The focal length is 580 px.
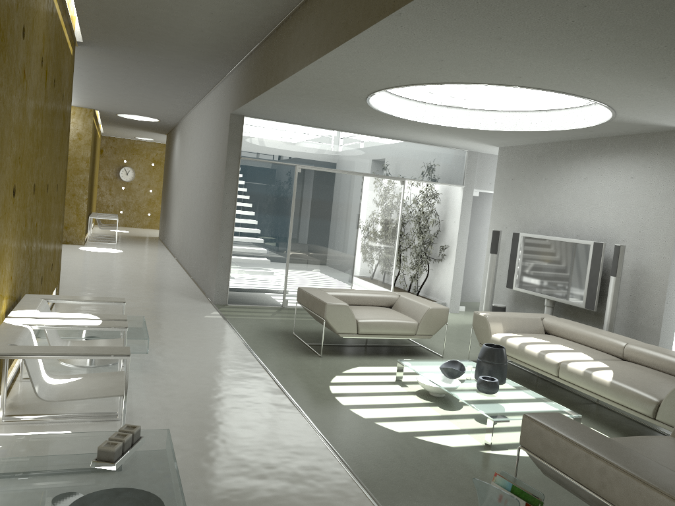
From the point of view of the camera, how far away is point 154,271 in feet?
36.4

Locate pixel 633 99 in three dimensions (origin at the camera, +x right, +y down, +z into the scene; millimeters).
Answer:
(2475, -1280, 4882)

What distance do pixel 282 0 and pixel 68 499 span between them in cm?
428

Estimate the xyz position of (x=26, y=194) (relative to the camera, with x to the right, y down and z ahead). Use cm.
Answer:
(-228, -43, 427)

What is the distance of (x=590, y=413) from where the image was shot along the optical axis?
509 cm

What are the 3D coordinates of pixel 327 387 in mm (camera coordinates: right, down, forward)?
(-88, 1165, 5051)

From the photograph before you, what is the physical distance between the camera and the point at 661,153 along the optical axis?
20.2 ft

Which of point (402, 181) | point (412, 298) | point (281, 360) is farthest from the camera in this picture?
point (402, 181)

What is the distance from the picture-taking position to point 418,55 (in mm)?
4196

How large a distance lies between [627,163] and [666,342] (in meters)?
2.00

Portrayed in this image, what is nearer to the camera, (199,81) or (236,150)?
(236,150)

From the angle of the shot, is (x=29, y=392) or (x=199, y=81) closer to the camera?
(x=29, y=392)

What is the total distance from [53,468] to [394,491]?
177 cm

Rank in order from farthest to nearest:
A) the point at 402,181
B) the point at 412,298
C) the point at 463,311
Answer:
the point at 463,311, the point at 402,181, the point at 412,298

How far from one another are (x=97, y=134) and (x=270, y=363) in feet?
48.7

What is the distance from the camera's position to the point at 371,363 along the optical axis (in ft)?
19.7

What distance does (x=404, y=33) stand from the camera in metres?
3.74

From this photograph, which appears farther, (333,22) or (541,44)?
(333,22)

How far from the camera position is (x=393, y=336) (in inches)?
248

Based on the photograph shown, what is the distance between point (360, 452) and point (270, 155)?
5477 millimetres

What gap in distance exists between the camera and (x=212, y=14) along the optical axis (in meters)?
5.70

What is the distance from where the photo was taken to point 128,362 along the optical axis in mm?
3124

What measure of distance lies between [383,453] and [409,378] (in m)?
1.85
